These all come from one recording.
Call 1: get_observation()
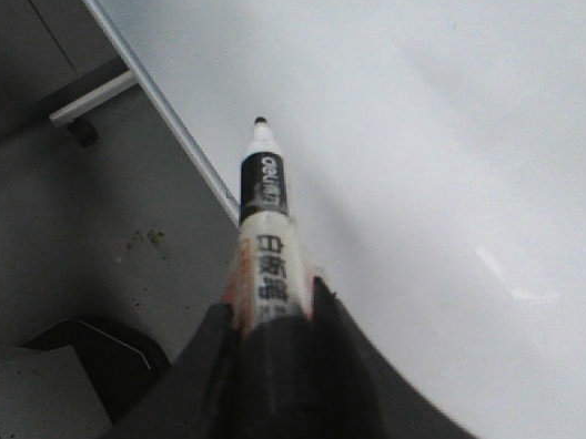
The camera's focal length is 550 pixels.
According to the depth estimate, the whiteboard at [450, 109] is 279 mm from the camera.
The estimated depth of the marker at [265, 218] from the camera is 140 mm.
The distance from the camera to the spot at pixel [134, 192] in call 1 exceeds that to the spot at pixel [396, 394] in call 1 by 1114 mm.
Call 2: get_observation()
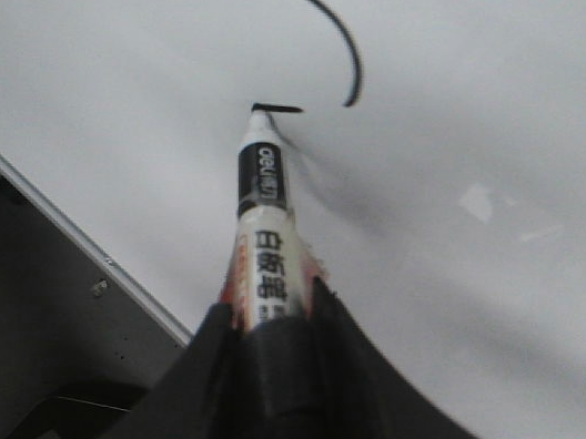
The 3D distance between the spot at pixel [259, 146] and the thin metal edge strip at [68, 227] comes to 195 mm.
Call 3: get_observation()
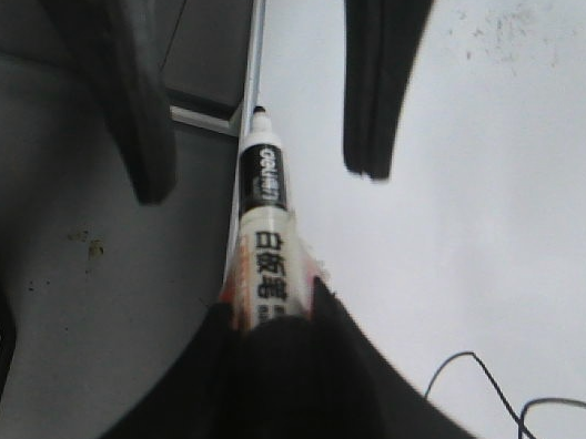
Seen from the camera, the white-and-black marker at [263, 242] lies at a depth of 133 mm.
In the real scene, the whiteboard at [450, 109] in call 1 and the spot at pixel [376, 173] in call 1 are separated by 60 mm, point to point.
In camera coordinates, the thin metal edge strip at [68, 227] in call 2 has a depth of 314 mm.
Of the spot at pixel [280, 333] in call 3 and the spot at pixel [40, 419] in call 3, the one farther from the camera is the spot at pixel [40, 419] in call 3.
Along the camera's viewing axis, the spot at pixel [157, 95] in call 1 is 472 mm out.
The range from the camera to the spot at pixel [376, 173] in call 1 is 323 mm.
